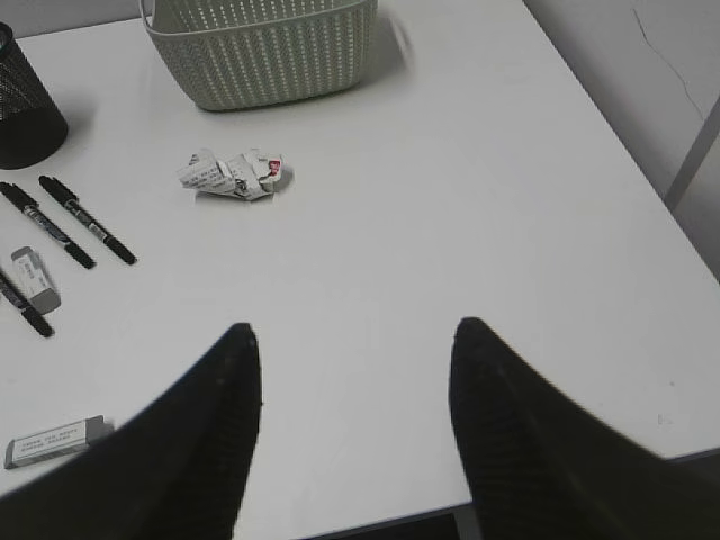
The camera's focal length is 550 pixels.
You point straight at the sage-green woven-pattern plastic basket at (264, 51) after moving 6.8 cm to the left and 3.3 cm up.
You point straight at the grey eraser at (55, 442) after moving 17.3 cm to the left and 16.4 cm down.
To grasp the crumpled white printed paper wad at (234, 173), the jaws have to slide left.
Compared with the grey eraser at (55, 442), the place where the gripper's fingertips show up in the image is higher.
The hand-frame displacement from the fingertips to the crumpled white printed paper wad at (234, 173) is 9.0 cm to the left, 5.2 cm down and 32.1 cm forward.
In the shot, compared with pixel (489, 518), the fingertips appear higher.
